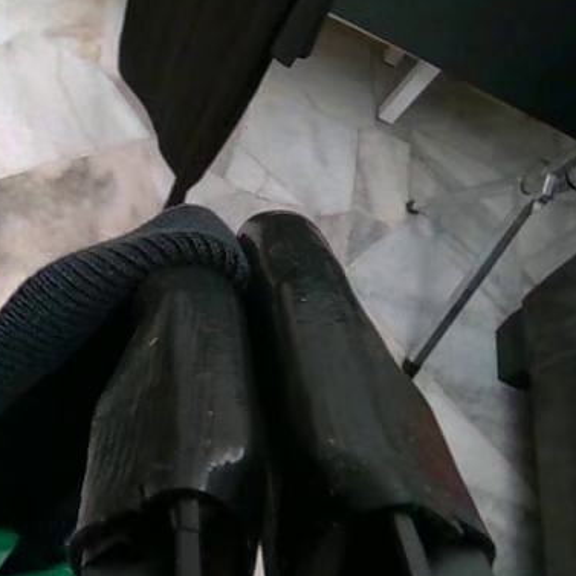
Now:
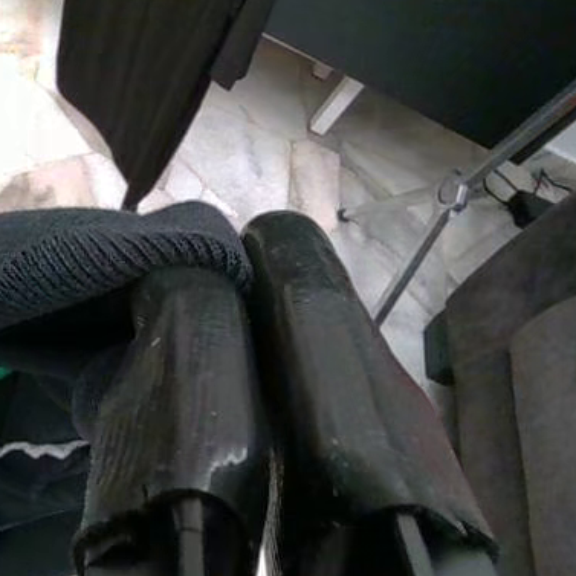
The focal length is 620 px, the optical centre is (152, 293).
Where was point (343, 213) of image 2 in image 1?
[411, 205]
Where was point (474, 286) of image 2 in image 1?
[555, 285]
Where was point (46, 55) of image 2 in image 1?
[109, 39]
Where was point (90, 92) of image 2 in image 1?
[154, 75]
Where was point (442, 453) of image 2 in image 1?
on the gripper
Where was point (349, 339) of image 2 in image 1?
on the gripper
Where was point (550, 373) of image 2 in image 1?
out of view
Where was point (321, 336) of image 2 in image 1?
on the gripper
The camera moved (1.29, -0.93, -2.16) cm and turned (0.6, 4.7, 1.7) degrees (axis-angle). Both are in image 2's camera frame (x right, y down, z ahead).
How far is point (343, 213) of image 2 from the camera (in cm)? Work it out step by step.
Same point in image 1: (411, 205)
Lens distortion: small
Corrected for the turn = (411, 205) rotated by (-0.6, -4.7, -1.7) degrees = (350, 207)
Parallax in x = 350 − 343 = 7 px, too small to triangulate
Estimated depth ≈ 140.3 cm
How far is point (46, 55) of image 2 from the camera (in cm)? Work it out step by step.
Same point in image 1: (109, 39)
Lens distortion: small
Corrected for the turn = (109, 39) rotated by (-0.6, -4.7, -1.7) degrees = (50, 46)
Parallax in y = 46 − 55 = -9 px, too small to triangulate
Estimated depth ≈ 133.7 cm
